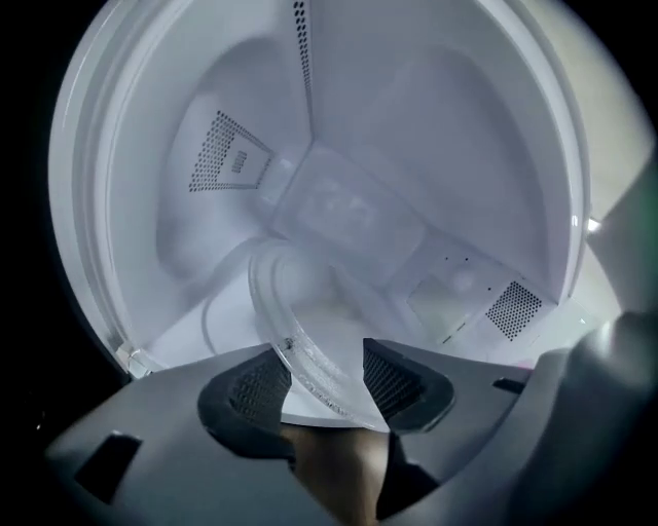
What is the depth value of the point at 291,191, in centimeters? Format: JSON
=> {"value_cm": 24.8}
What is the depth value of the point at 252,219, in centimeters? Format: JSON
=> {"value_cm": 19.8}
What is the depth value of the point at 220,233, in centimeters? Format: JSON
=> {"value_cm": 13.2}
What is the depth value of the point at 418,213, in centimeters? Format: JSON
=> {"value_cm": 25.5}
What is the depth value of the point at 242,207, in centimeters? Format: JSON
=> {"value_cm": 16.4}
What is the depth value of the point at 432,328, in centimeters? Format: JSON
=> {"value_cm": 20.0}
